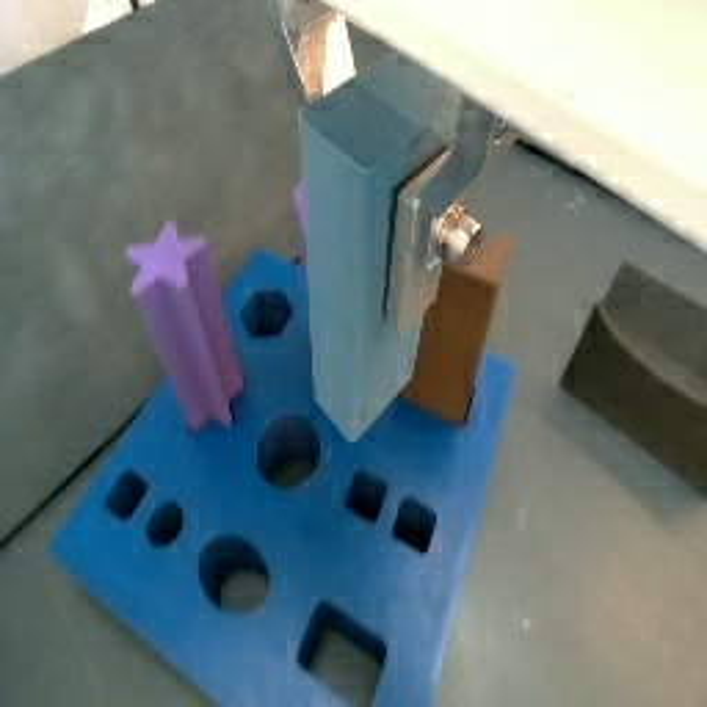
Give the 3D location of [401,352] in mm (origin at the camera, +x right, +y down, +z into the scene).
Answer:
(24, -1, 184)

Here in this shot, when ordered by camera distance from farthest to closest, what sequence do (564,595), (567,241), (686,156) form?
(567,241) > (564,595) > (686,156)

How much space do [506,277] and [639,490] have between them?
0.600ft

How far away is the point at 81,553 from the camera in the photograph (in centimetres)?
25.9

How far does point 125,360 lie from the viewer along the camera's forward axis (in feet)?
1.169

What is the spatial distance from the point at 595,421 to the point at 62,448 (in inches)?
16.69

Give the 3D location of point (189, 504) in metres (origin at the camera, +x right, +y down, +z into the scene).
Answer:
(-0.099, 0.070, 0.273)

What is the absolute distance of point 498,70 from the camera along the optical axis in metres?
0.073

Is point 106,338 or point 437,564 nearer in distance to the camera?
point 437,564

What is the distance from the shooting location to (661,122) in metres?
0.064

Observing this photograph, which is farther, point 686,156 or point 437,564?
point 437,564

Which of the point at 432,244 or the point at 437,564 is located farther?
the point at 437,564

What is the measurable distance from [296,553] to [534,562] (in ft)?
0.548

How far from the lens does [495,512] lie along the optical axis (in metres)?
0.316

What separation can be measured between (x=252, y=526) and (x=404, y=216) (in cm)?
19.0

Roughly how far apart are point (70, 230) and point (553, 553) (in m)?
0.403

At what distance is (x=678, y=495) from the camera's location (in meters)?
0.319

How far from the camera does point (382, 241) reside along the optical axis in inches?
5.40

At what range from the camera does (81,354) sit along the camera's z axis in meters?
0.338

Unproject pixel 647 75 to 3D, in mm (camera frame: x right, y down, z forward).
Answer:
(47, -33, 67)

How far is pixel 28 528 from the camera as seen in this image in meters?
0.320

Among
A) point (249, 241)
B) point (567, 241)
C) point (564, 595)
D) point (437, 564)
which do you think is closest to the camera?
point (437, 564)

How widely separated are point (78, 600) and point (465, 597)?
26.4 centimetres
